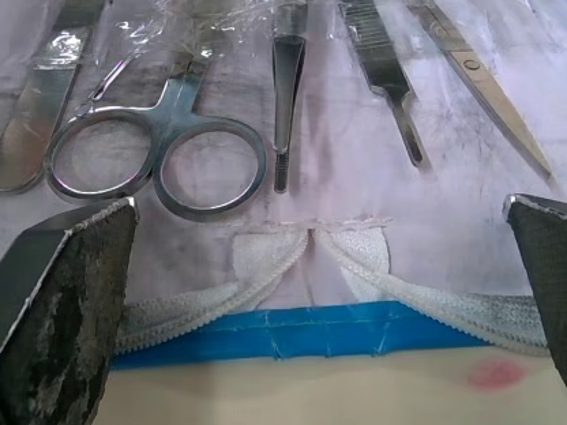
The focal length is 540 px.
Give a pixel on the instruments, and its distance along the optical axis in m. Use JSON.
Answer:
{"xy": [255, 140], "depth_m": 0.107}

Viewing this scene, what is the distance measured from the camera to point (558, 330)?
8.6cm

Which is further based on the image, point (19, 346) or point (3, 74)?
point (3, 74)

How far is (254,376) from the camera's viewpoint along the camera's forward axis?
3.28 inches

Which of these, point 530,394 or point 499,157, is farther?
point 499,157

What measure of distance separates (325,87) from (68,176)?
0.187 ft

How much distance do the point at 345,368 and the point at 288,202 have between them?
0.032 m

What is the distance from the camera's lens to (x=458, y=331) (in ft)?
0.287

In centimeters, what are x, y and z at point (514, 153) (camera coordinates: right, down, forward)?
(4.6, -1.2, 10.7)

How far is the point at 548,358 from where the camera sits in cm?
8.3

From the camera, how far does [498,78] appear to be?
0.395 ft

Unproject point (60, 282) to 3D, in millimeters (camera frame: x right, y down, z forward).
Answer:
(-28, 9, 67)

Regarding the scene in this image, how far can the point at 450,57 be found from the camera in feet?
0.405

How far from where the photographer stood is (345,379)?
83 millimetres

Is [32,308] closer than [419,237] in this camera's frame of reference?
Yes

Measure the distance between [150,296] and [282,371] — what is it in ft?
0.083

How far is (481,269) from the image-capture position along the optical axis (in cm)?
9.3

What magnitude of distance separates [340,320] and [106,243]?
0.131 feet
